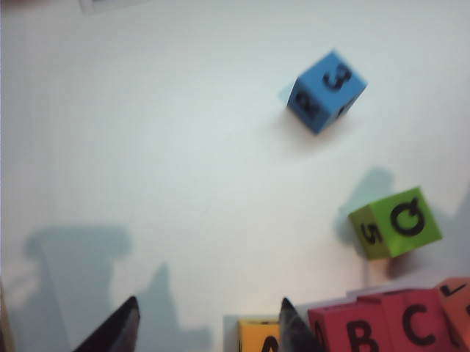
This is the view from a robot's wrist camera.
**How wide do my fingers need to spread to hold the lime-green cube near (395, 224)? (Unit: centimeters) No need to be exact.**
7

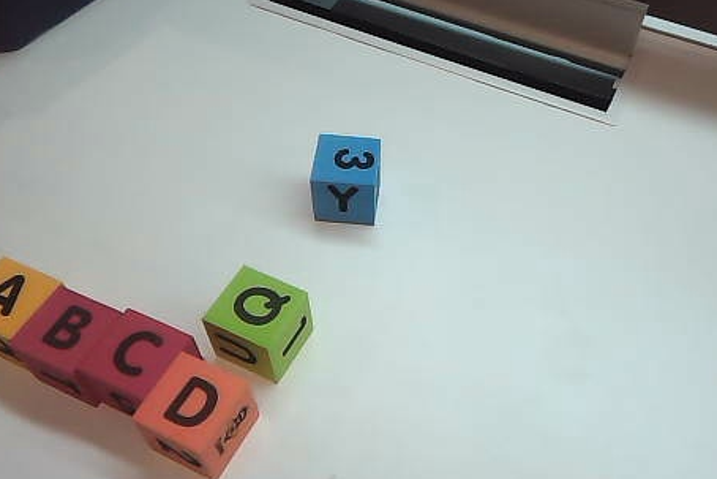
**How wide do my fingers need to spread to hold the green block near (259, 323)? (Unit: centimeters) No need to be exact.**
7

